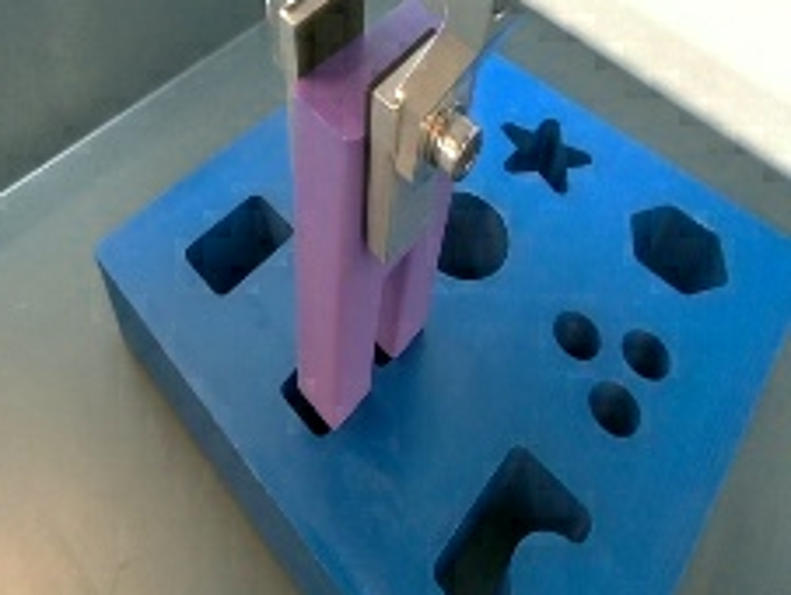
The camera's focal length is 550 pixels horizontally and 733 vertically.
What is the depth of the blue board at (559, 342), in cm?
22.9
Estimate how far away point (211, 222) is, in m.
0.25
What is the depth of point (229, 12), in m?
0.40
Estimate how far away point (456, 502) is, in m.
0.18
